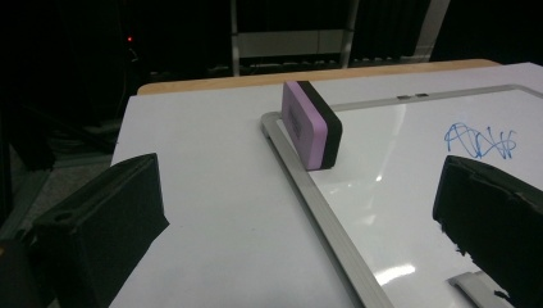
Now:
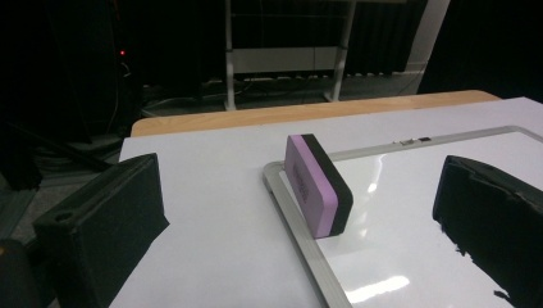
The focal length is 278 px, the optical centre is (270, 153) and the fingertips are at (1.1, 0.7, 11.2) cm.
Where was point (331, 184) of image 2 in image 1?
[321, 116]
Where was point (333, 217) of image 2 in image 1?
[324, 146]
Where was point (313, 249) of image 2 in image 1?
[304, 178]
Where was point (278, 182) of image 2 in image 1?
[275, 129]
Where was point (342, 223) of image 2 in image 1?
[333, 155]
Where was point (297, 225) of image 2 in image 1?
[292, 161]
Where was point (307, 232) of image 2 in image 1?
[301, 166]
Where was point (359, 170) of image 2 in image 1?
[356, 119]
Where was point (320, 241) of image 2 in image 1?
[312, 173]
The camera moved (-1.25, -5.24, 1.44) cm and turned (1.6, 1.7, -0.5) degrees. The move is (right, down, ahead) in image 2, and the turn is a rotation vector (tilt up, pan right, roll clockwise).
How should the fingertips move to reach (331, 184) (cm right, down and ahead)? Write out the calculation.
In image 1: (321, 116)
Lens distortion: small
Corrected for the turn = (321, 116) rotated by (-1.6, -1.7, 0.5) degrees = (313, 124)
Shift in y = 124 − 184 = -60 px
Pixels from centre = 124 − 153 = -29 px
Depth = (focal length × move down − pixels from centre × move ahead) / shift = (278 × (-5.24) − (-29) × 1.44) / (-60) = (-1456.72 − (-41.76)) / (-60) = -1414.96 / (-60) = 23.6 cm
Right of the camera = (x − centre x) × depth / focal length = (331 − 270) × 23.6 / 278 = 5.2 cm
Down from the camera = (y − centre y) × depth / focal length = (184 − 153) × 23.6 / 278 = 2.6 cm
Offset = (right, down, depth) − fingertips = (5.2, 2.6, 23.6) − (1.1, 0.7, 11.2) = (4.1, 1.9, 12.4) cm
If I closed now, would that point be between the fingertips? no
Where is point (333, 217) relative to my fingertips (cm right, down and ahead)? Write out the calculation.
In image 1: (324, 146)
Lens distortion: small
Corrected for the turn = (324, 146) rotated by (-1.6, -1.7, 0.5) degrees = (315, 154)
Shift in y = 154 − 217 = -63 px
Pixels from centre = 154 − 153 = 1 px
Depth = (focal length × move down − pixels from centre × move ahead) / shift = (278 × (-5.24) − 1 × 1.44) / (-63) = (-1456.72 − 1.44) / (-63) = -1458.16 / (-63) = 23.1 cm
Right of the camera = (x − centre x) × depth / focal length = (333 − 270) × 23.1 / 278 = 5.2 cm
Down from the camera = (y − centre y) × depth / focal length = (217 − 153) × 23.1 / 278 = 5.3 cm
Offset = (right, down, depth) − fingertips = (5.2, 5.3, 23.1) − (1.1, 0.7, 11.2) = (4.1, 4.6, 11.9) cm
If I closed now, would that point be between the fingertips? no
